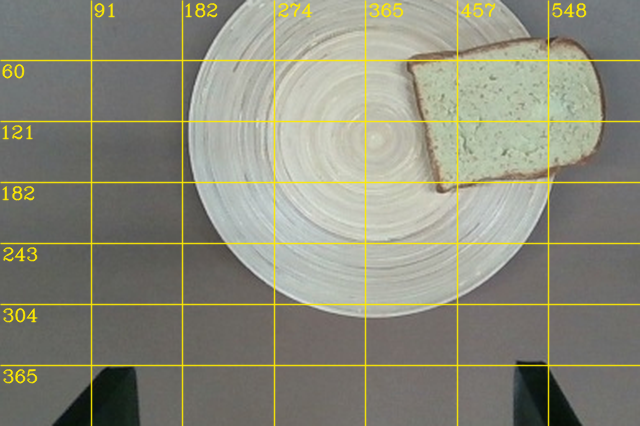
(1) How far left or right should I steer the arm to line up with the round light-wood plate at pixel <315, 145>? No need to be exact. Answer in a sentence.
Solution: To line the gripper up with the round light-wood plate at pixel <315, 145>, it needs to move 4 centimetres left.
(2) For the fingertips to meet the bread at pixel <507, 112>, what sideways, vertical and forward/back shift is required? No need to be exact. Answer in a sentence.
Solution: Reaching the bread at pixel <507, 112> means the fingers travel 12 centimetres right, 5 centimetres up and 34 centimetres forward.
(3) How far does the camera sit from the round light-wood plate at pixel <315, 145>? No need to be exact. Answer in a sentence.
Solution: Relative to the camera, the round light-wood plate at pixel <315, 145> sits at a depth of 54 centimetres.
